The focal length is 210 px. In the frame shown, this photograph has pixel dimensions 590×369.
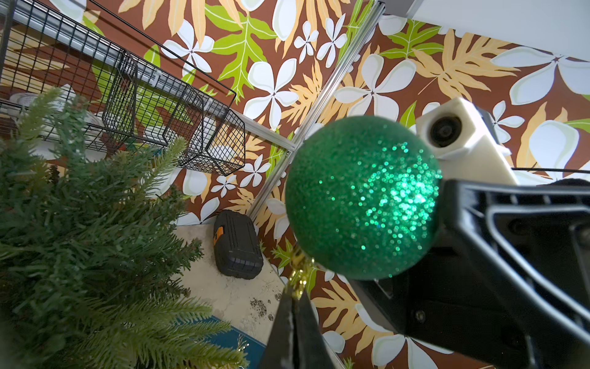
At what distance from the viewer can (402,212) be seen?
0.189 ft

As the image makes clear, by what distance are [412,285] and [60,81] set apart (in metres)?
0.542

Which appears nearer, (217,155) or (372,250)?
(372,250)

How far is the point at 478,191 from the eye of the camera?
0.063 meters

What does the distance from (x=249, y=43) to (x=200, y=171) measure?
350 mm

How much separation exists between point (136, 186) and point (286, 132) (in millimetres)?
649

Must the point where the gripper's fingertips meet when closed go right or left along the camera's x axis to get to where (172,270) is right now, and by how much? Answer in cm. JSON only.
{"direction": "left", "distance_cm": 11.4}

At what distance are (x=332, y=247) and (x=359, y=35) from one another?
2.913ft

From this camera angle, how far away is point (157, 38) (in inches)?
15.13

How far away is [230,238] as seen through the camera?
0.661m

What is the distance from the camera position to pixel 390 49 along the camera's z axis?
0.708 metres

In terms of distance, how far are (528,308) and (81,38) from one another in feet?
1.670

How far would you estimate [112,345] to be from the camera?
150 mm

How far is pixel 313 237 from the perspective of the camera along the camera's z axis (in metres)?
0.066

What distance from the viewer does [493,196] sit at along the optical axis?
0.066 metres

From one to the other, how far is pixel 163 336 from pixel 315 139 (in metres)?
0.195

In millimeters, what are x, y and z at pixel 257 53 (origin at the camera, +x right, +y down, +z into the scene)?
(-93, -312, 535)

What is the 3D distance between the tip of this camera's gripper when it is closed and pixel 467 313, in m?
0.085

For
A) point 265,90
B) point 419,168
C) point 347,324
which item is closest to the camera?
point 419,168

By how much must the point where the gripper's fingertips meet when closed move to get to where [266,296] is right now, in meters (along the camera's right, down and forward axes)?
(-0.087, 0.287, 0.557)

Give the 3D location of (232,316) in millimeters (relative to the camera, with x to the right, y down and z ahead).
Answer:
(-158, 324, 533)

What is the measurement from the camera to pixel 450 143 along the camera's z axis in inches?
5.43

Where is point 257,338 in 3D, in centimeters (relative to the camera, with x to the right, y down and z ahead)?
(-9.2, 37.1, 52.4)

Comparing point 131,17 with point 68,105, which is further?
point 131,17

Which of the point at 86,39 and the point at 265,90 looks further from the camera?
the point at 265,90

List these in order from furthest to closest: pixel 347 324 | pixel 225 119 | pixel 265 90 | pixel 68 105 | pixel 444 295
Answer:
pixel 347 324 > pixel 265 90 > pixel 225 119 > pixel 68 105 > pixel 444 295

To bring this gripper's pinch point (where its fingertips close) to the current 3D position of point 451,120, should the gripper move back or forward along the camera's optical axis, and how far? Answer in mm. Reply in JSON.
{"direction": "forward", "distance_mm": 41}
